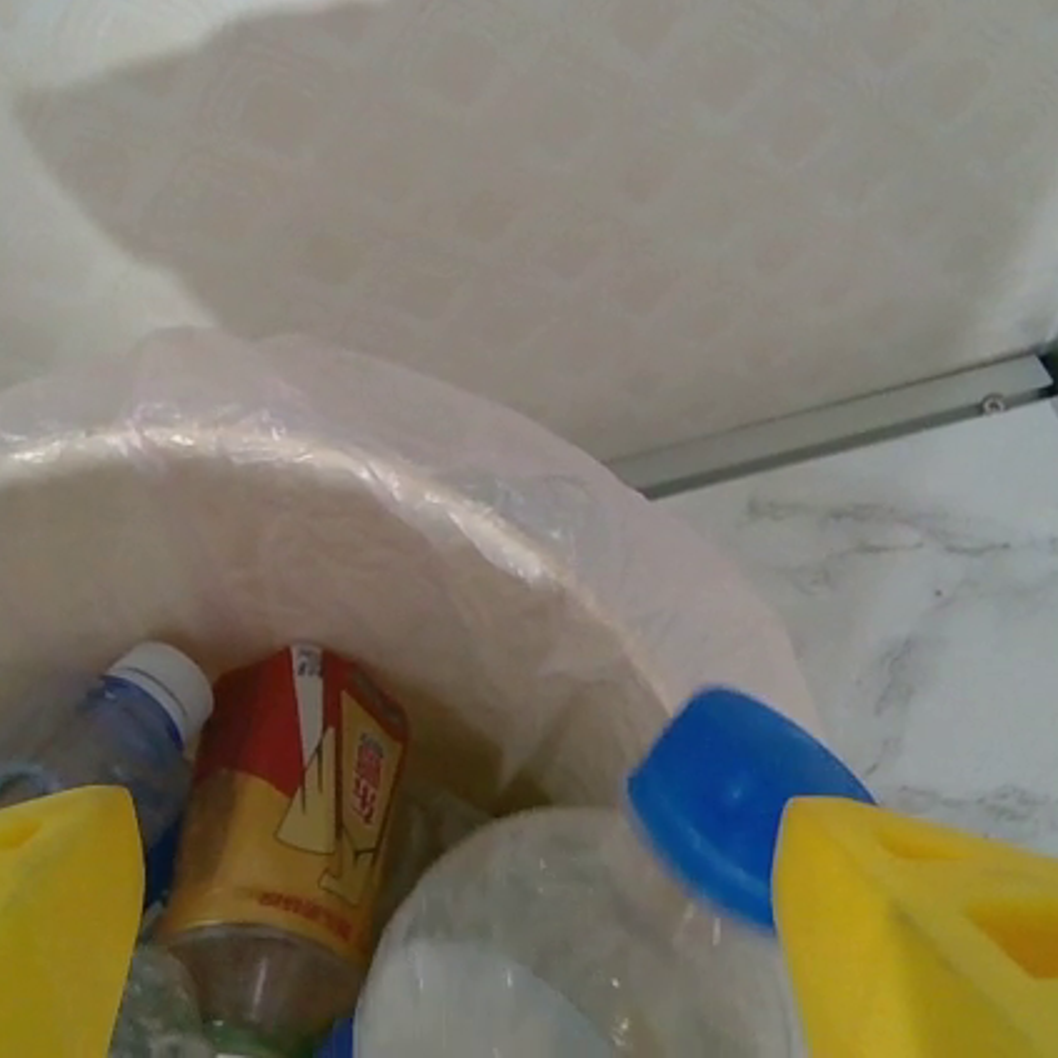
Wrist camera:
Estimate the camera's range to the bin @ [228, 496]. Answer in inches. It's 9.3 inches away.
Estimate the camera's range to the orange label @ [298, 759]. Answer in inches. It's 10.9 inches away.
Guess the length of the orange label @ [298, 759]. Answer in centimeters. I'd say 8.2 centimeters.
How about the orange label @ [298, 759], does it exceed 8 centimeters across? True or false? False
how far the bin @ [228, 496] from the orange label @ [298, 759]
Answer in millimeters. Close to 86 millimeters.
